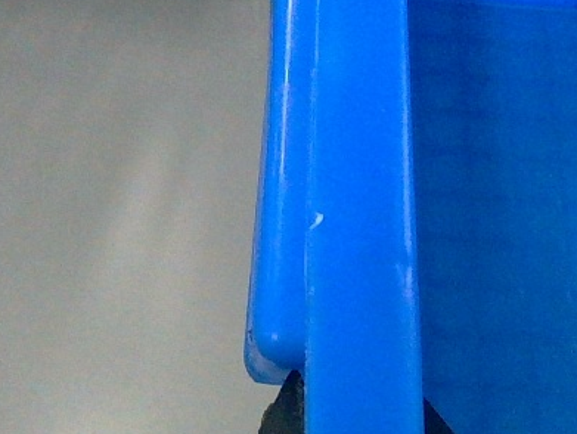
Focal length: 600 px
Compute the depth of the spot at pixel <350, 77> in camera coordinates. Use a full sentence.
The distance from the camera to the spot at pixel <350, 77> comes out to 8.6 centimeters.
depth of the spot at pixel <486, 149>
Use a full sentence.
From the viewpoint of this photo, the spot at pixel <486, 149> is 27.3 centimeters away.
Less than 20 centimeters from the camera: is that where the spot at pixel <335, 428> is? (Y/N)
Y.
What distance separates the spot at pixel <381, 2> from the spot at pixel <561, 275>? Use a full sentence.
The real-world distance between the spot at pixel <381, 2> and the spot at pixel <561, 275> is approximately 20.0 centimeters.
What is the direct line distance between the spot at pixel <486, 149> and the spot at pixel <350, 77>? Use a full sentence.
In the real scene, the spot at pixel <486, 149> and the spot at pixel <350, 77> are separated by 20.4 centimeters, point to point.
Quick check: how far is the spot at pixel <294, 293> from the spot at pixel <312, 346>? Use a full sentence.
From the spot at pixel <294, 293> to the spot at pixel <312, 346> it is 0.8 centimeters.
